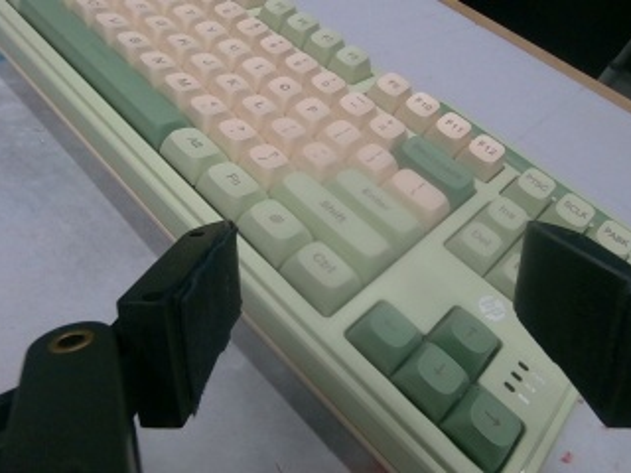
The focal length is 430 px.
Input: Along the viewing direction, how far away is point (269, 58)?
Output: around 216mm
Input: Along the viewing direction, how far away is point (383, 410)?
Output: around 121mm
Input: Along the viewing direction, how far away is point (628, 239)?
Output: around 166mm
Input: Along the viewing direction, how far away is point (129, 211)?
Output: around 175mm
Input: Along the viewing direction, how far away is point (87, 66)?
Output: around 188mm
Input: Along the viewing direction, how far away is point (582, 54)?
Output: around 1409mm
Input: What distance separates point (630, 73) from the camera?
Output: around 1315mm
